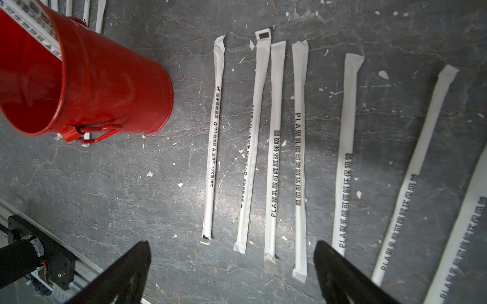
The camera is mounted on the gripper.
up/down move to align with the can at (105, 87) (tool frame) ... Up: 2.8 inches.
fingertips to the can at (105, 87) along approach axis ... 3.4 inches.
the can at (105, 87) sideways distance from gripper ... Left: 4.3 inches.
